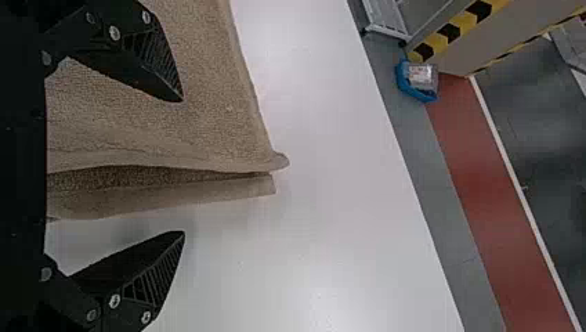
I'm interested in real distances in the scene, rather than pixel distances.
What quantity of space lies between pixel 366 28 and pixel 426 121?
713 mm

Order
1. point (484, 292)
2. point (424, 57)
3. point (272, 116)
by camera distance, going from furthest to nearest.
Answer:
point (424, 57) > point (484, 292) > point (272, 116)

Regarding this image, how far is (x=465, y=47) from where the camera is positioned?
206.6 cm

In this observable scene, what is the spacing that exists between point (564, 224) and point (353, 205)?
10.965 ft

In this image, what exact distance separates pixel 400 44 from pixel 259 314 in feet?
7.475

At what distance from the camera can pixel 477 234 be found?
185.4 cm

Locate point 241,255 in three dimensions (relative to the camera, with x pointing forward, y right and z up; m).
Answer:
(0.228, -0.043, -0.069)

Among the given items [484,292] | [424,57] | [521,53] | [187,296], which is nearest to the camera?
[187,296]

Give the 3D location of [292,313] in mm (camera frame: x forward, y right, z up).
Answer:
(231, -4, -115)

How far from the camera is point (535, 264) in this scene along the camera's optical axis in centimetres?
212.5

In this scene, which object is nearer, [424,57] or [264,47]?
[264,47]

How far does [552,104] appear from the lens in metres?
3.724

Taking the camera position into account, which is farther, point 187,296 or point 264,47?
point 264,47

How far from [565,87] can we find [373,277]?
5.783 meters

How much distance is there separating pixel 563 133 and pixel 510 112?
1323 millimetres

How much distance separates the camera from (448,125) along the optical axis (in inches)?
83.79

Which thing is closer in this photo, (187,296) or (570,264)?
(187,296)

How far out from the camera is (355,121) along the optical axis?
1.124ft

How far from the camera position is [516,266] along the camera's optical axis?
1.976m

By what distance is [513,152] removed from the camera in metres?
2.592

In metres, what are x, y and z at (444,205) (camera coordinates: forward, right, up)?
(1.765, 0.867, -0.240)

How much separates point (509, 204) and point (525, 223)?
0.224 meters

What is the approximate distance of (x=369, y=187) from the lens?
0.318 metres
